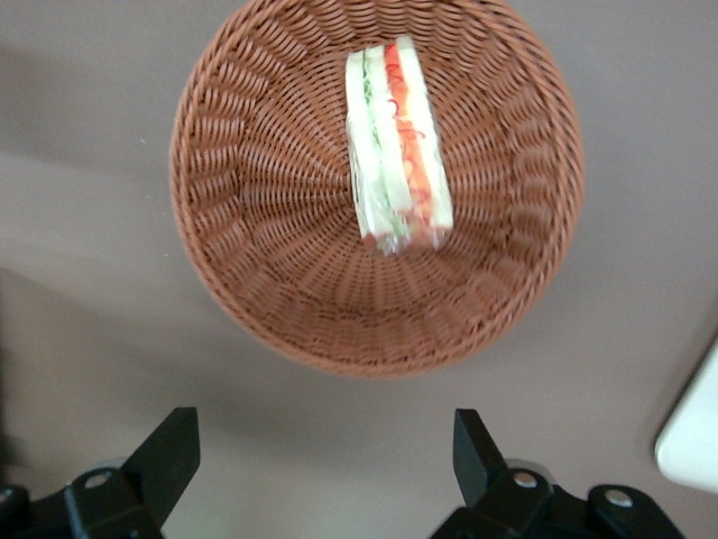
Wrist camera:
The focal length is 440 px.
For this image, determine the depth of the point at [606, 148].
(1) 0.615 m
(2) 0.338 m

(2) 0.338 m

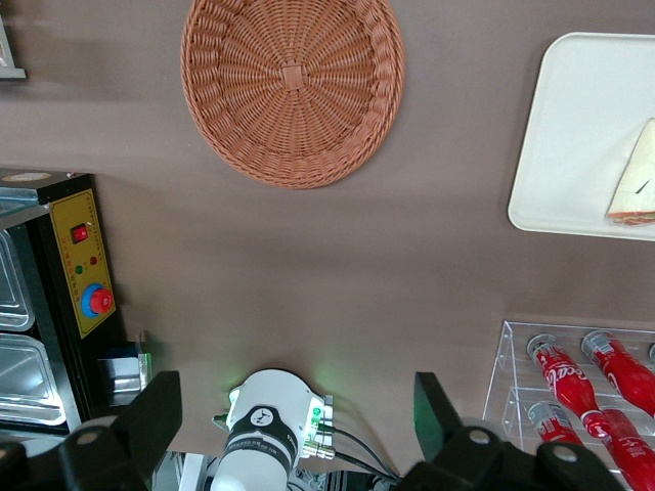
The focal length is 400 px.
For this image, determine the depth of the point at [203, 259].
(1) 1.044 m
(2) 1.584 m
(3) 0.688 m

(3) 0.688 m

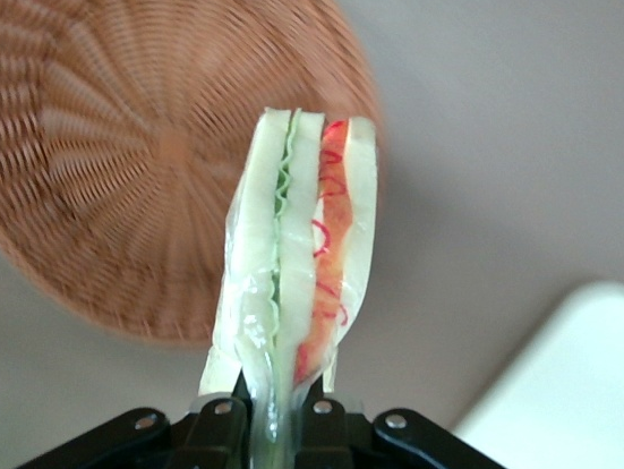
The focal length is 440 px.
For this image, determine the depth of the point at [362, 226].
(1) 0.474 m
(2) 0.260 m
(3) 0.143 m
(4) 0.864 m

(3) 0.143 m

